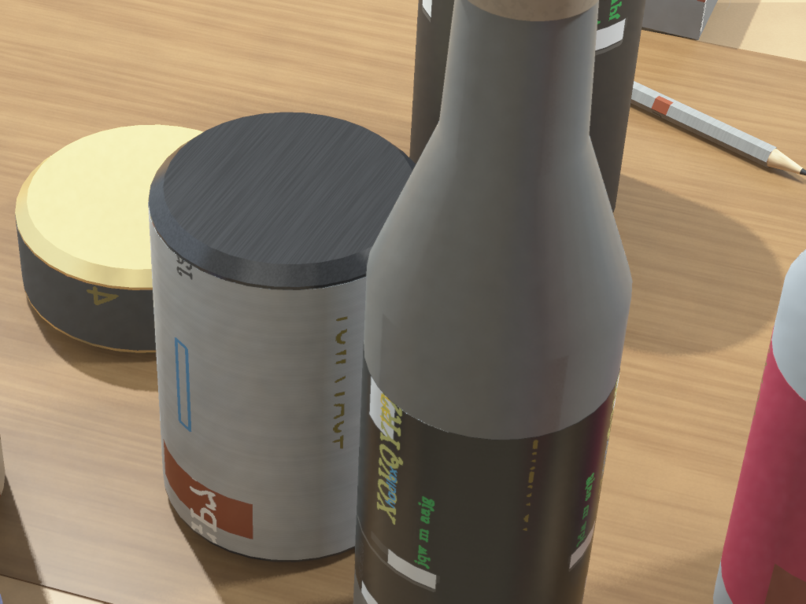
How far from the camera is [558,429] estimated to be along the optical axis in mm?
422

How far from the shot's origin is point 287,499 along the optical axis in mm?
520

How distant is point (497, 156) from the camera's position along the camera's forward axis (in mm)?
388

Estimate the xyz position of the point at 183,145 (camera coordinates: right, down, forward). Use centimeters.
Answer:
(-5.9, -4.2, 50.8)

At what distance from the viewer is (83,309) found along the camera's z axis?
0.593m

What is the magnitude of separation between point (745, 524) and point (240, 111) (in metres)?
0.290

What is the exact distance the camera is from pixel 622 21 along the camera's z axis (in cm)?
59.8

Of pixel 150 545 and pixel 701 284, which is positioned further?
pixel 701 284

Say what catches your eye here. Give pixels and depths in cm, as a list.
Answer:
- can (267, 326): 47.9 cm

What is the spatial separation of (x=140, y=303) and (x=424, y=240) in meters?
0.203

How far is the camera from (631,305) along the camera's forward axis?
0.635 m

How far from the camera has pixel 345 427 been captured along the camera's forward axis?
0.507m

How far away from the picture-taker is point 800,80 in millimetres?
743

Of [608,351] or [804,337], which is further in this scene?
[804,337]

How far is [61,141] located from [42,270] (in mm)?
108

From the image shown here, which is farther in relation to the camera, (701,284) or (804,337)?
(701,284)

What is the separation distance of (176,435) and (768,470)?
0.530 feet

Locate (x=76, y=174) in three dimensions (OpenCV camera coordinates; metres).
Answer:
(-0.106, -0.041, 0.619)
